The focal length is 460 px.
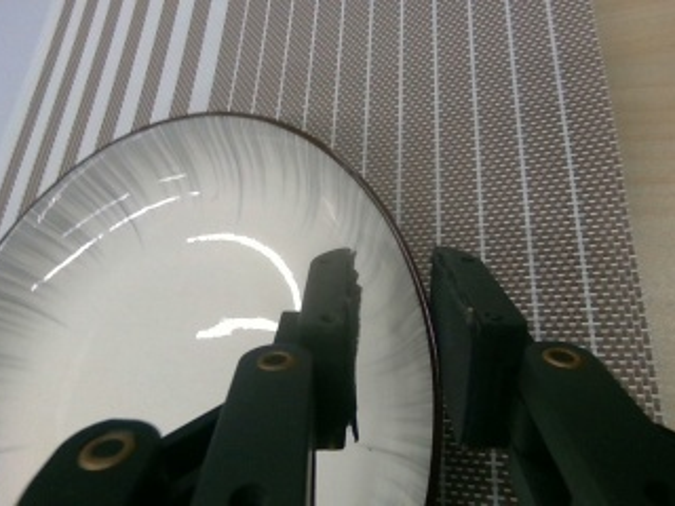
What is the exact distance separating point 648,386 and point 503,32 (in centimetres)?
11.9

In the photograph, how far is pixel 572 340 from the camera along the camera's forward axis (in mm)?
115

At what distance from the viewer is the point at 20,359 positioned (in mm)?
176

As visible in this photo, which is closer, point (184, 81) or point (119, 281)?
point (119, 281)

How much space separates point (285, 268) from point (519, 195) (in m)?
0.075

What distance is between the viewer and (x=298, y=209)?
13.5 centimetres

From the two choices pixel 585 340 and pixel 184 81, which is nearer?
pixel 585 340

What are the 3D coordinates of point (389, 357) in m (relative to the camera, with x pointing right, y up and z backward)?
(0.011, -0.021, -0.094)

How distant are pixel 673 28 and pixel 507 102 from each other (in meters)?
0.067

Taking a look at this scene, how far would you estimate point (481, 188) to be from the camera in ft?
0.457

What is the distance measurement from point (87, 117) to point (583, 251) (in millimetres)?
240

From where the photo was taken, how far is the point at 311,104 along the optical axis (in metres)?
0.179

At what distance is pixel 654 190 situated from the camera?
0.137m

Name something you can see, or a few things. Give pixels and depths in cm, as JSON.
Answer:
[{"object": "striped mat", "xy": [494, 127], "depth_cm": 14.4}]

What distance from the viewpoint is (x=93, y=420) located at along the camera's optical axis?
0.165m

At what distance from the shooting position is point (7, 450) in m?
0.165

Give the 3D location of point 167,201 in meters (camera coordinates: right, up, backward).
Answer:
(-0.063, 0.019, -0.172)

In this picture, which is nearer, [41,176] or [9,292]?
[9,292]
